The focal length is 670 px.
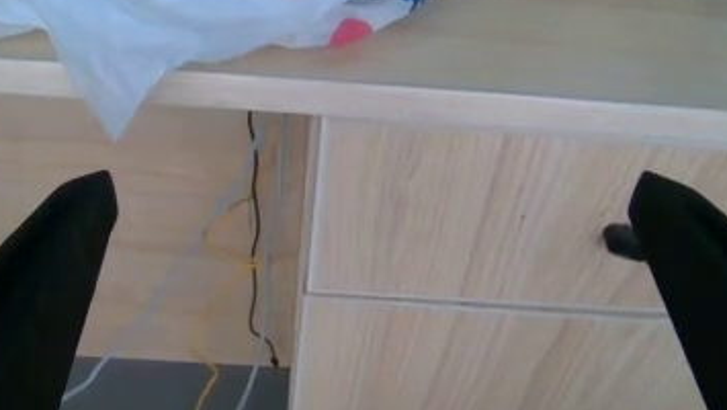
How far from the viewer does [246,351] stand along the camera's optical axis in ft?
3.899

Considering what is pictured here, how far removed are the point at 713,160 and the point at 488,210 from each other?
0.373 feet

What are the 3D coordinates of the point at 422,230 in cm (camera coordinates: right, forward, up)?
(3.3, 37.7, -1.5)

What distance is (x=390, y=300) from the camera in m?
0.416

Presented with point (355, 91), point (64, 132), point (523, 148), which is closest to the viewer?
point (355, 91)

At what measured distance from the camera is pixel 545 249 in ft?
1.276

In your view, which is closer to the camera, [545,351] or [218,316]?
[545,351]

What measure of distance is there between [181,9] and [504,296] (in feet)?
0.825

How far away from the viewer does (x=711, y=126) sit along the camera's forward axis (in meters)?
0.332

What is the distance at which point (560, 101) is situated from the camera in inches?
12.64

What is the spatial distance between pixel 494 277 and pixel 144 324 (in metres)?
0.905

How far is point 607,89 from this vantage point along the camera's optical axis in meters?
0.333

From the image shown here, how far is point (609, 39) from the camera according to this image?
0.371 meters

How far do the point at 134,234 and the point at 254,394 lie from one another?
14.74 inches

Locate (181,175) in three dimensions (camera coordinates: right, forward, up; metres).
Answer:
(-0.256, 0.941, 0.040)

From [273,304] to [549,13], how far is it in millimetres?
814

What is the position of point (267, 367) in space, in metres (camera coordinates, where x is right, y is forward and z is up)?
(-0.176, 1.223, -0.298)

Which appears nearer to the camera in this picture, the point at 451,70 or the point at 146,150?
the point at 451,70

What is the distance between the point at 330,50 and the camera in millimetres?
329

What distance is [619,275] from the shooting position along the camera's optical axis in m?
0.407

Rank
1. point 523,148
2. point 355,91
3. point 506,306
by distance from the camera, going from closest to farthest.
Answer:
1. point 355,91
2. point 523,148
3. point 506,306

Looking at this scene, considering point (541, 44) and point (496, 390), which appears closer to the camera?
point (541, 44)

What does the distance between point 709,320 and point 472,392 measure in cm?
39.3
